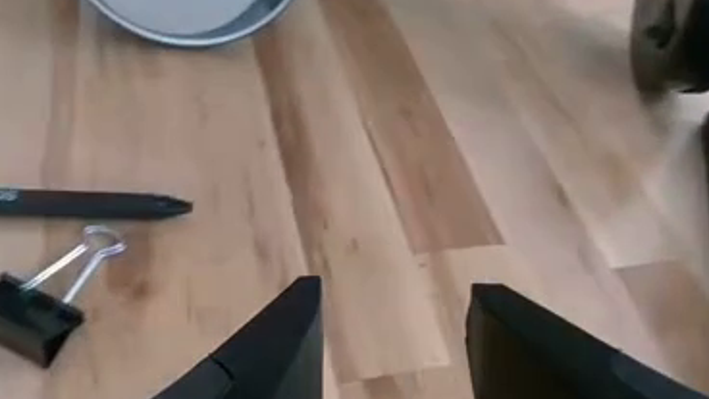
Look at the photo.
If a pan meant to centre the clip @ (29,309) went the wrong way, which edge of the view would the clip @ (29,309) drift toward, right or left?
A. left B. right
A.
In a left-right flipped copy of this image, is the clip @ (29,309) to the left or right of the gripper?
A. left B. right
B.
